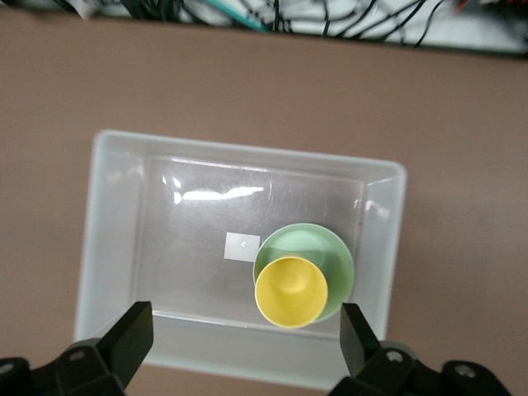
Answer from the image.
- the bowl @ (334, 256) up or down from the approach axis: down
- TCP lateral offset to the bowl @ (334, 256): 9.6 centimeters to the right
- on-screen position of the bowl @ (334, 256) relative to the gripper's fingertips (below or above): above
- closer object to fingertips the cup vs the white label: the cup
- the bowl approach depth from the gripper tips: 23.9 centimeters
